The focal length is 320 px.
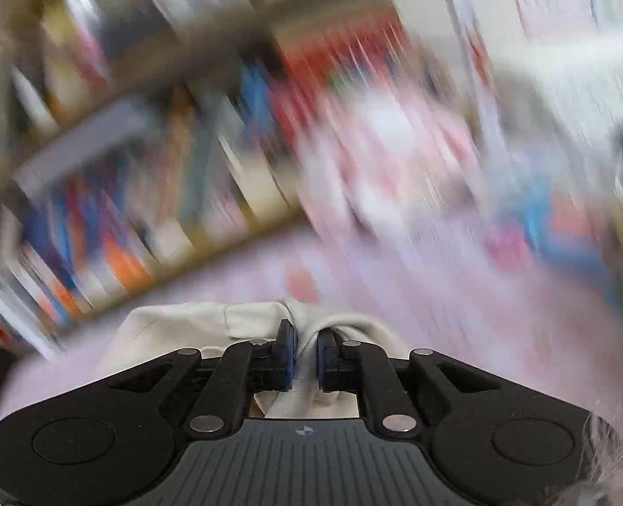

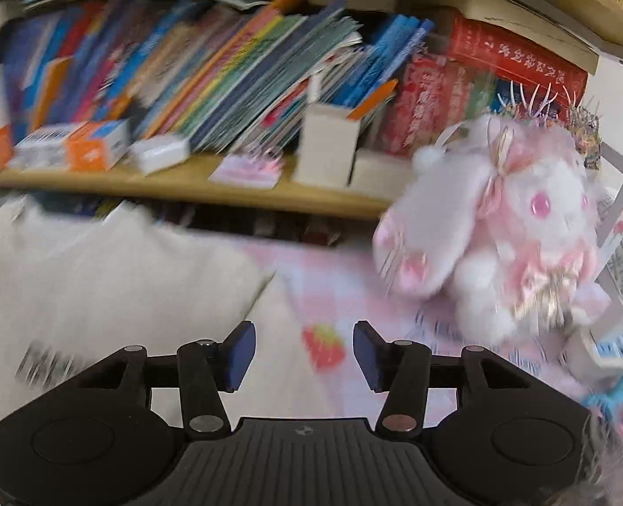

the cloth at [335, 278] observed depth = 26.8 centimeters
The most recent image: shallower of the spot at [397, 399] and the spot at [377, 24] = the spot at [397, 399]
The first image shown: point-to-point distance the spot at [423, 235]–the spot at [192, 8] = 39.5 centimeters
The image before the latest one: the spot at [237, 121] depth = 45.7 centimeters
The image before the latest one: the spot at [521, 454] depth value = 4.1 centimeters
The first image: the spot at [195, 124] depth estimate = 44.9 centimeters
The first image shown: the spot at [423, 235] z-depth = 39.7 centimeters
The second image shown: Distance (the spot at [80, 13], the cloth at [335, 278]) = 39.6 centimeters
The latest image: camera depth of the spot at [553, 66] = 24.1 centimeters
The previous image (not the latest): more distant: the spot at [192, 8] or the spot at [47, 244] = the spot at [47, 244]
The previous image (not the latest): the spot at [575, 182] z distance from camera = 28.6 centimeters
